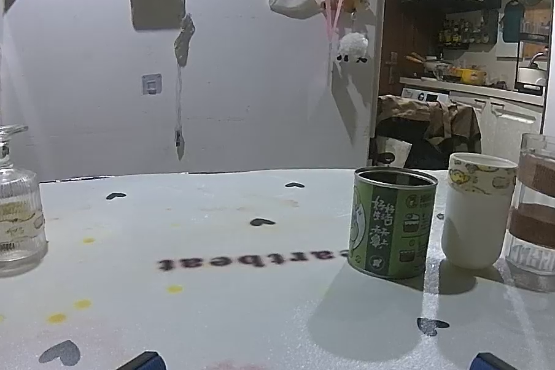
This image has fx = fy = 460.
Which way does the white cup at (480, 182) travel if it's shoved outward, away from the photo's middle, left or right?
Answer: Right
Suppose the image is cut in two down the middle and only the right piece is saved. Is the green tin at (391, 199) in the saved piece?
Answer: Yes
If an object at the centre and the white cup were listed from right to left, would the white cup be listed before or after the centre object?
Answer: Before
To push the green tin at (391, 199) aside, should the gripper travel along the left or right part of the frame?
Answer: Right
